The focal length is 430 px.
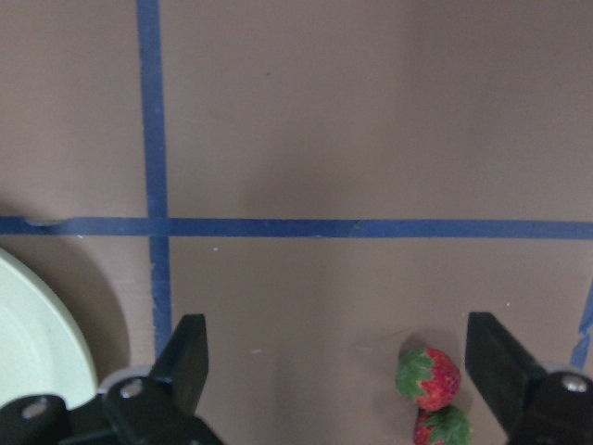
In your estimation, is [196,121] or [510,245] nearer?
[196,121]

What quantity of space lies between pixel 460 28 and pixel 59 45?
0.586 feet

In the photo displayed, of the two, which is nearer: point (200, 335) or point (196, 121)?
point (200, 335)

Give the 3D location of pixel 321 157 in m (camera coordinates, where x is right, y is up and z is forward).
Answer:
(0.009, 0.031, 0.210)

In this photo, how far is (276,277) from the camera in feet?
0.75

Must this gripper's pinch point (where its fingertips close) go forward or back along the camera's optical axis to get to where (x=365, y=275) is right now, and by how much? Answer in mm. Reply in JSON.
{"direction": "forward", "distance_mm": 71}

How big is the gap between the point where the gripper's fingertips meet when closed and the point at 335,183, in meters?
0.08

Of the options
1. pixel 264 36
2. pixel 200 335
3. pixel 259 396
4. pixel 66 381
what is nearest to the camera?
pixel 200 335

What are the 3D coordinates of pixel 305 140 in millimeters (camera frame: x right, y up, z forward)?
(1, 39, 207)

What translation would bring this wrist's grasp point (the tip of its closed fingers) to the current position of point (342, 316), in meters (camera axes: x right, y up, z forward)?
(0.010, -0.014, 0.078)

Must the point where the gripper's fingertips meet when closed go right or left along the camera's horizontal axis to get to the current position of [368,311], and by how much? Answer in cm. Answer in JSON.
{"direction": "right", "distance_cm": 2.4}

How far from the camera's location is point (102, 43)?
18.9cm

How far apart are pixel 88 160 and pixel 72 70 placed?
0.132ft

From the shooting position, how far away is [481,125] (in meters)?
0.21

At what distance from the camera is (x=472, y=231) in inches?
8.92

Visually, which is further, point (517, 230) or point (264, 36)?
point (517, 230)

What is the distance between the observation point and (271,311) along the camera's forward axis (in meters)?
0.23

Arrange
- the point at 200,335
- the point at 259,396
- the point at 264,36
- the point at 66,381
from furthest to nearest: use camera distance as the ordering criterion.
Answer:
1. the point at 259,396
2. the point at 66,381
3. the point at 264,36
4. the point at 200,335

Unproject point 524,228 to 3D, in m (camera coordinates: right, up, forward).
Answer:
(0.116, -0.004, 0.228)

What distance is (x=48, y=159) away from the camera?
202 mm

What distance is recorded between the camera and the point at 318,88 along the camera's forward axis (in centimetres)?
20.1

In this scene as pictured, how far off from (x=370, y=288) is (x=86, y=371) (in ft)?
0.48

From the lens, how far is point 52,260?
21.6 centimetres

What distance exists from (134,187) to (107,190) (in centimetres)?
1.3

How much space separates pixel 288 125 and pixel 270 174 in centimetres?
2.5

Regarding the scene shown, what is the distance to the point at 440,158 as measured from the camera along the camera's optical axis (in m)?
0.21

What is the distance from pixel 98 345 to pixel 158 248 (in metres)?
0.07
